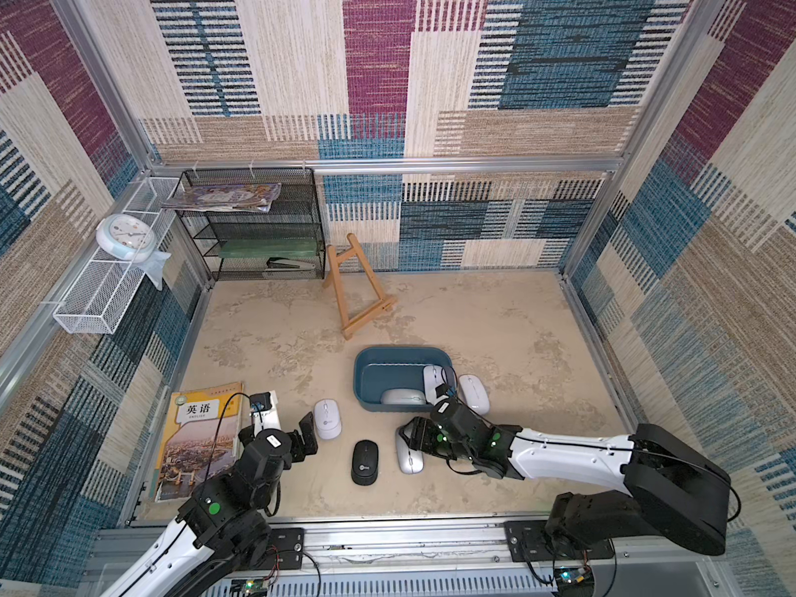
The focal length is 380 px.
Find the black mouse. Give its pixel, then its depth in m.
(365, 452), 0.852 m
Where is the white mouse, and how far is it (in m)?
(326, 410), 0.909 m
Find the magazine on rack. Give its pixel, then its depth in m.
(212, 197), 0.889 m
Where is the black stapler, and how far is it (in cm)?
(276, 263), 111.6 cm
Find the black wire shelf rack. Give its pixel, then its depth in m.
(285, 242), 1.123 m
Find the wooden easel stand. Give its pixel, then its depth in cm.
(348, 328), 103.1 cm
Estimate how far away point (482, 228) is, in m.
1.146
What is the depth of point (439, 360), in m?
0.971
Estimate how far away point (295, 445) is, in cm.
68.6
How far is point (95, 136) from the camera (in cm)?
78.3
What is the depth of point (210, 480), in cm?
57.8
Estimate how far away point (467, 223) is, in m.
1.132
